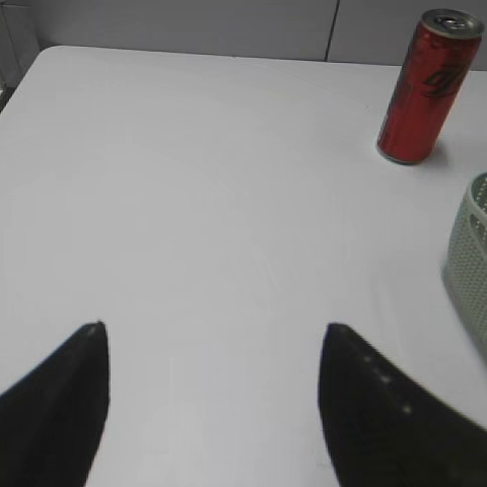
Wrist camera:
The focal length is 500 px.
In this image, the red drink can near (x=443, y=46) sits on the gripper's right.
Along where the gripper points, the separation between its tips and the red drink can near (x=443, y=46) is 0.361m.
The end-effector-frame vertical offset from the gripper line to the red drink can near (x=443, y=46) comes out to 0.069m up.
